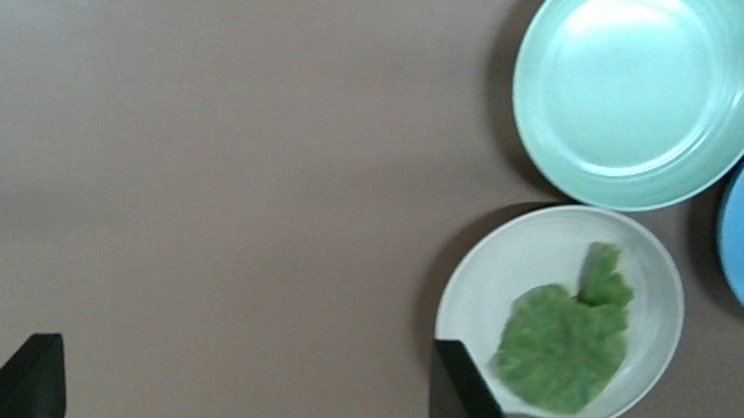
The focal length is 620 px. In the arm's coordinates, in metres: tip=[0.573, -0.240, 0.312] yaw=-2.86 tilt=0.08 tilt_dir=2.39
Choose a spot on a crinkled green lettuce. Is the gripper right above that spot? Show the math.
Crinkled green lettuce: at (566, 338)
Going straight down, the gripper lands at: (257, 152)
Gap right in the image: about 0.247 m
Gap up in the image: about -0.158 m
Image right, in the arm's axes = (cos(yaw), sin(yaw)) = (cos(-2.86), sin(-2.86)) = (-0.961, -0.278)
Image up, in the arm's axes = (-sin(yaw), cos(yaw)) = (0.278, -0.961)
Move = gap right * image right + gap up * image up = 0.247 * (-0.961, -0.278) + (-0.158) * (0.278, -0.961) = (-0.281, 0.083) m
New position = tip + move = (0.573, -0.240) + (-0.281, 0.083) = (0.292, -0.157) m
Length of the move = sqrt((-0.281)^2 + 0.083^2) = 0.293 m
Lined up (within 0.02 m)? 0.293 >= 0.02, so no
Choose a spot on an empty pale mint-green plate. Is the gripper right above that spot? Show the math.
Empty pale mint-green plate: at (643, 76)
Going straight down, the gripper lands at: (257, 152)
Gap right in the image: about 0.294 m
Gap up in the image: about 0.055 m
Image right, in the arm's axes = (cos(yaw), sin(yaw)) = (cos(-2.86), sin(-2.86)) = (-0.961, -0.278)
Image up, in the arm's axes = (-sin(yaw), cos(yaw)) = (0.278, -0.961)
Move = gap right * image right + gap up * image up = 0.294 * (-0.961, -0.278) + 0.055 * (0.278, -0.961) = (-0.267, -0.135) m
New position = tip + move = (0.573, -0.240) + (-0.267, -0.135) = (0.306, -0.375) m
Length of the move = sqrt((-0.267)^2 + (-0.135)^2) = 0.299 m
Lined up (within 0.02 m)? 0.299 >= 0.02, so no
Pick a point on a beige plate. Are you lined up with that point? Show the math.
Beige plate: at (494, 281)
Going straight down, the gripper lands at: (257, 152)
Gap right in the image: about 0.187 m
Gap up in the image: about -0.107 m
Image right, in the arm's axes = (cos(yaw), sin(yaw)) = (cos(-2.86), sin(-2.86)) = (-0.961, -0.278)
Image up, in the arm's axes = (-sin(yaw), cos(yaw)) = (0.278, -0.961)
Move = gap right * image right + gap up * image up = 0.187 * (-0.961, -0.278) + (-0.107) * (0.278, -0.961) = (-0.209, 0.051) m
New position = tip + move = (0.573, -0.240) + (-0.209, 0.051) = (0.364, -0.189) m
Length of the move = sqrt((-0.209)^2 + 0.051^2) = 0.215 m
Lined up (within 0.02 m)? 0.215 >= 0.02, so no
